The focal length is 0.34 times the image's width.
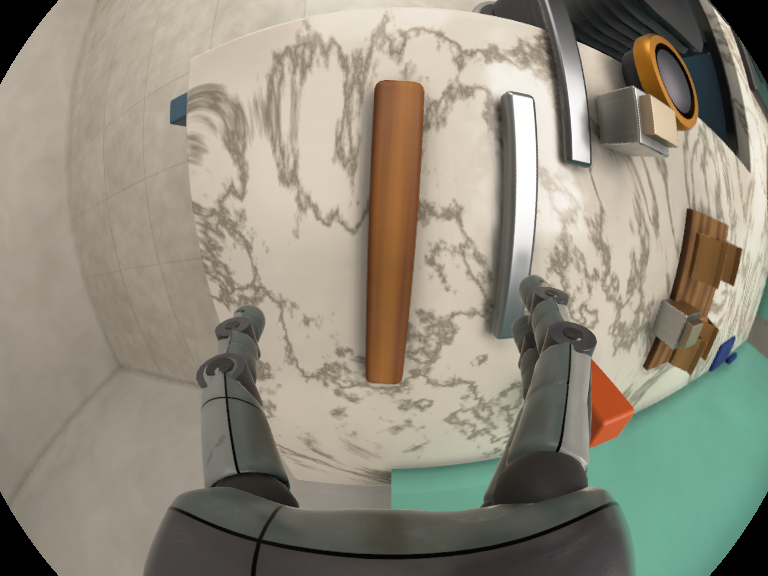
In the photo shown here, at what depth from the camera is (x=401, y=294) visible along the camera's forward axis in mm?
225

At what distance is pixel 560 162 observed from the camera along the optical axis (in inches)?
7.66

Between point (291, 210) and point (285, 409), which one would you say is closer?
point (291, 210)

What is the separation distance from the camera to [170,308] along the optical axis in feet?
4.41

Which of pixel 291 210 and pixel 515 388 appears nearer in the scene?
pixel 291 210

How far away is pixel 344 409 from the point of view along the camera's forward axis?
0.32 m

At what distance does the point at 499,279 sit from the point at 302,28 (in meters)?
0.31

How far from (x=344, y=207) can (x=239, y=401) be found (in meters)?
0.19

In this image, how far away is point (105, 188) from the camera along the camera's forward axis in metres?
1.01

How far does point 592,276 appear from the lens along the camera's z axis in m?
0.24

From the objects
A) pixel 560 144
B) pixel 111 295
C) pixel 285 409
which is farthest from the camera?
pixel 111 295

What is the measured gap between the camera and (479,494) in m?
0.31

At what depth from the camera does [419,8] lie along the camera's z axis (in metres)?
0.14

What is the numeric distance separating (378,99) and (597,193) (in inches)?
9.43

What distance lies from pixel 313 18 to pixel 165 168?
4.957 feet

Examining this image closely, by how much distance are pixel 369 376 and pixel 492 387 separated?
0.529 ft

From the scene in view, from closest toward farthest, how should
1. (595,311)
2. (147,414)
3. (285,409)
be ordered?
1. (595,311)
2. (285,409)
3. (147,414)

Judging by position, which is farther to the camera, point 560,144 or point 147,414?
point 147,414

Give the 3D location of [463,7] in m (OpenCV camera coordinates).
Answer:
(0.382, -1.349, 0.691)

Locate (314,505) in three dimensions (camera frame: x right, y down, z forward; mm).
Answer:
(-321, 1006, 888)

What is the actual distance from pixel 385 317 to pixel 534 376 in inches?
6.98

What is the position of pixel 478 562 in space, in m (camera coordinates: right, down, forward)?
(0.011, 0.031, 0.016)

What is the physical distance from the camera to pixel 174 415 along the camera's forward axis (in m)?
1.28
